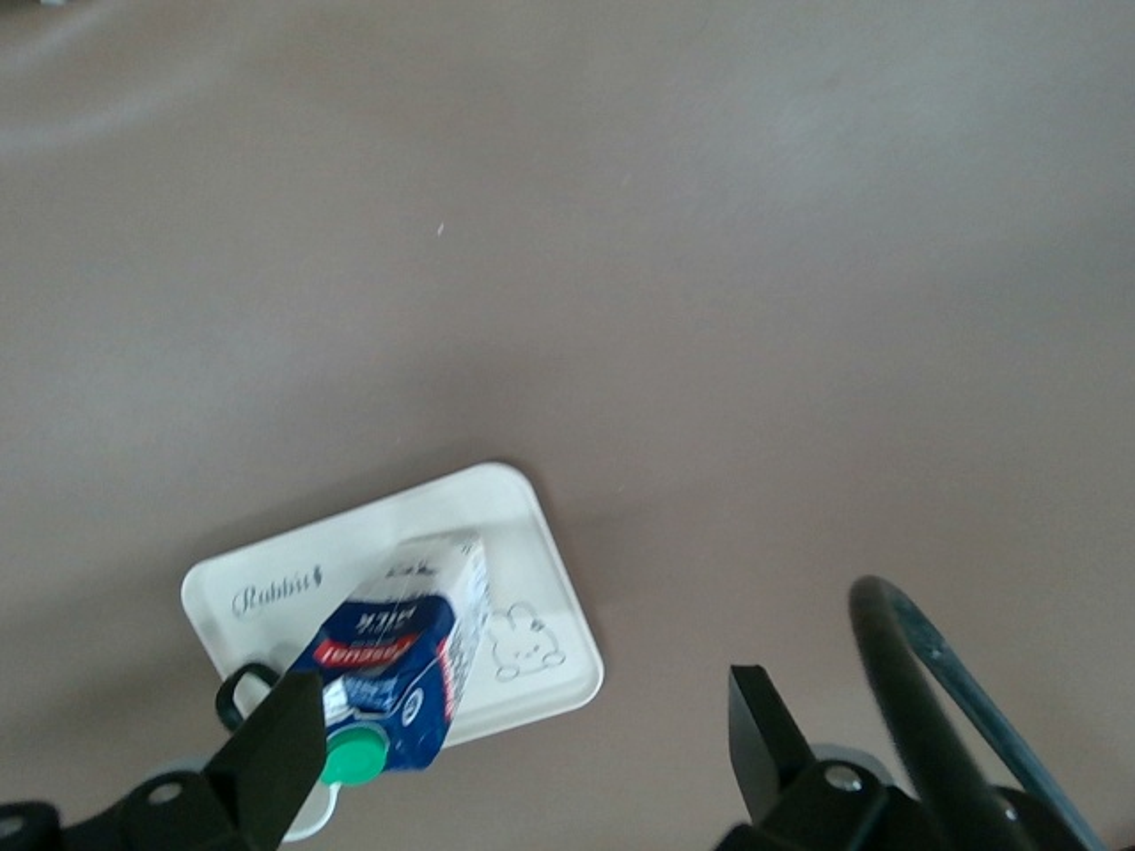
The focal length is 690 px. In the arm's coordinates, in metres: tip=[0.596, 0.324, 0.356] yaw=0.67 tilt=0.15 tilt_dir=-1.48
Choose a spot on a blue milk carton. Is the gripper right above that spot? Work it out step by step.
Blue milk carton: pixel (392, 655)
Where the gripper would land: (592, 393)
Gap right in the picture ≈ -0.101 m
Gap up in the picture ≈ -0.111 m
Picture right, in the arm's axes = (cos(yaw), sin(yaw)) = (cos(0.67), sin(0.67)) = (0.784, 0.621)
Picture up, in the arm's axes = (-sin(yaw), cos(yaw)) = (-0.621, 0.784)
Move = gap right × picture right + gap up × picture up = -0.101 × (0.784, 0.621) + (-0.111) × (-0.621, 0.784) = (-0.010, -0.150) m
Goal = tip + move = (0.596, 0.324) + (-0.010, -0.150) = (0.586, 0.174) m
Distance to move = √((-0.010)² + (-0.150)²) = 0.150 m
Lined up (within 0.02 m)? 0.150 ≥ 0.02, so no
